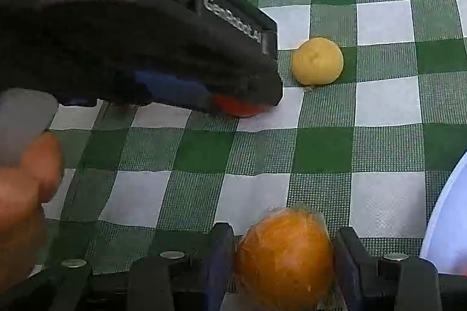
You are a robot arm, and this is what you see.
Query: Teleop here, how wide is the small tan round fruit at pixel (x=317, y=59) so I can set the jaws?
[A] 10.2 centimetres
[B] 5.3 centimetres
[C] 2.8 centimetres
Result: [C]
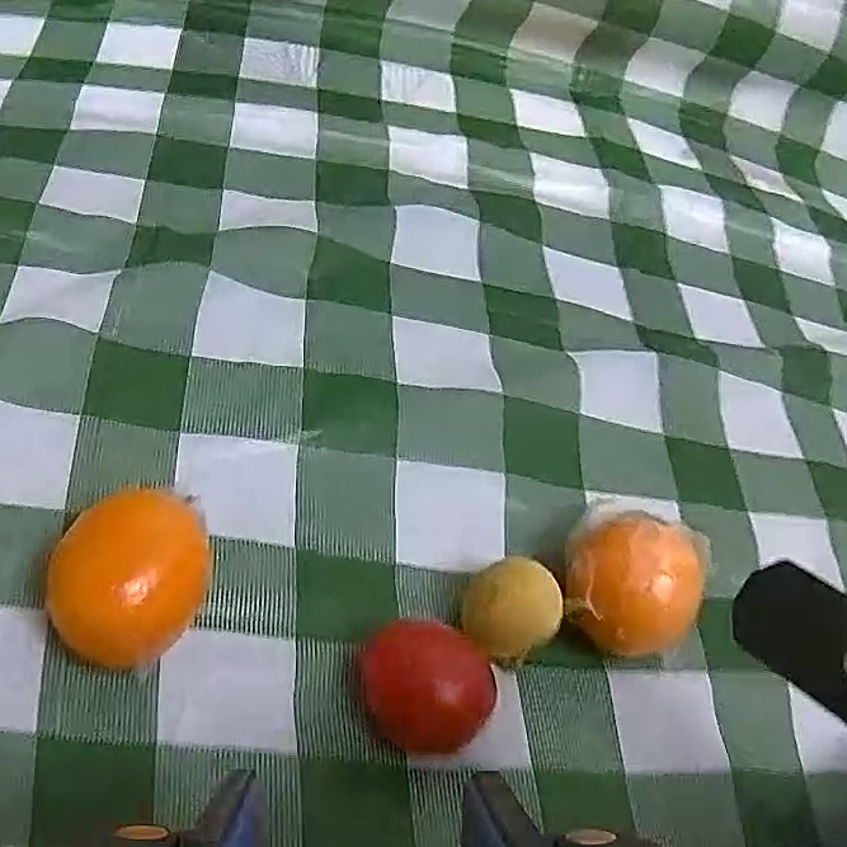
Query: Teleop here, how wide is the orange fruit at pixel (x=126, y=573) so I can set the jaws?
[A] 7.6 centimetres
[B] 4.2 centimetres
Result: [B]
